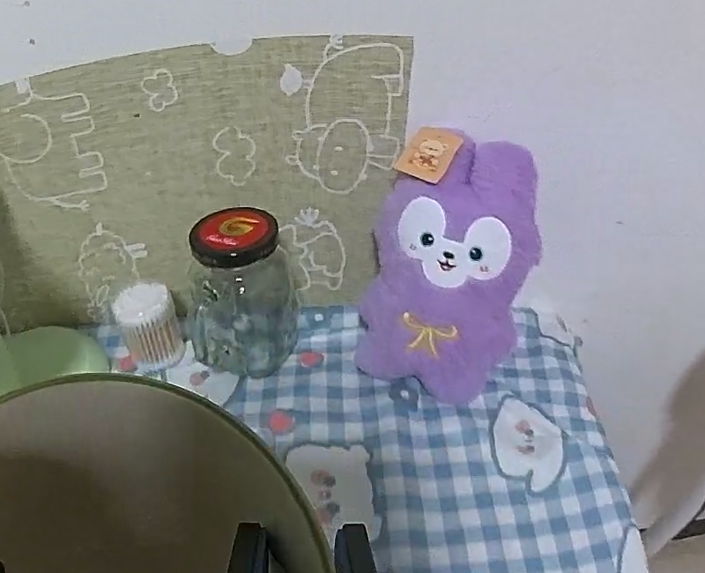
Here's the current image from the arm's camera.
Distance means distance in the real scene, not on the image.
measured distance pixel (x=568, y=26) to pixel (x=34, y=531) - 484 mm.
pixel (x=54, y=319) z distance from camera - 536 mm.
pixel (x=183, y=171) z-depth - 457 mm.
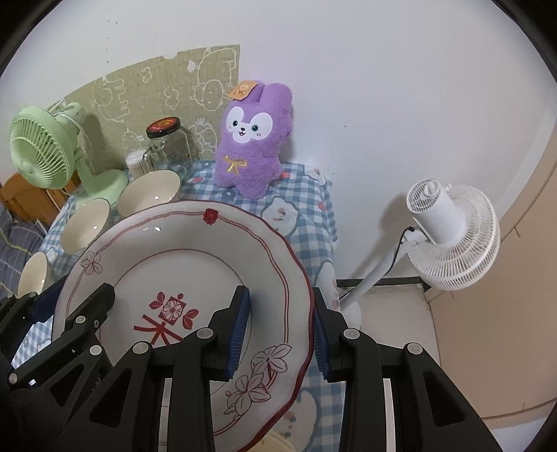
measured distance pixel (x=136, y=231) to pixel (x=356, y=393) - 170 mm.
pixel (x=108, y=146) z distance from camera - 403 mm.
pixel (x=190, y=211) z-depth - 149 mm.
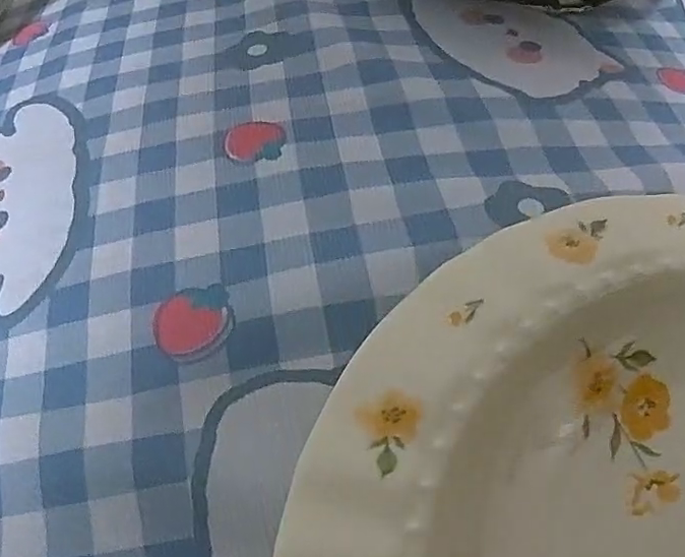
measured distance pixel (x=411, y=510) to pixel (x=4, y=304) - 158 mm.
pixel (x=429, y=40) z distance from camera - 264 mm.
pixel (x=457, y=430) z-depth - 110 mm.
